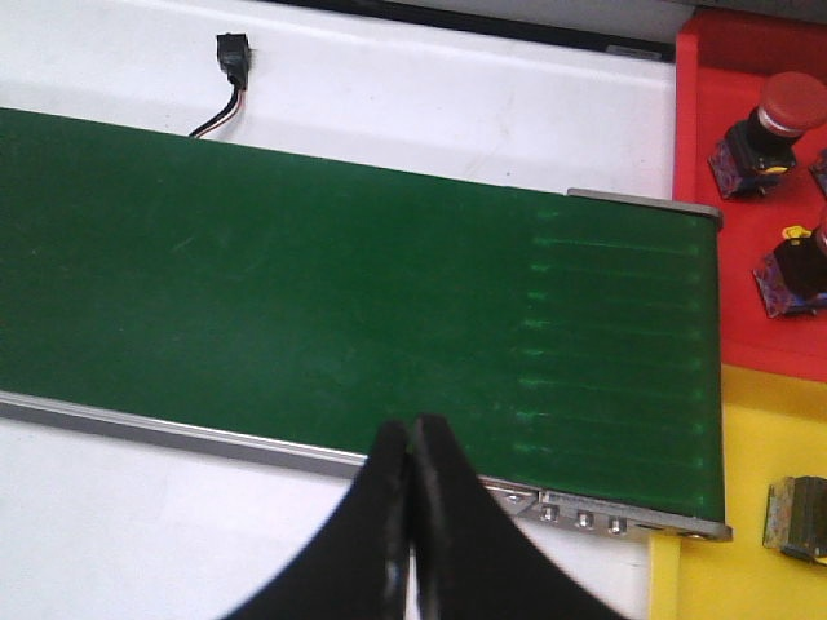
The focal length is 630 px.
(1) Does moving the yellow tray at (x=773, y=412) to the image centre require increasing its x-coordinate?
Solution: no
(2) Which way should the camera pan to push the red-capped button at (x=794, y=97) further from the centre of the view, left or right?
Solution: left
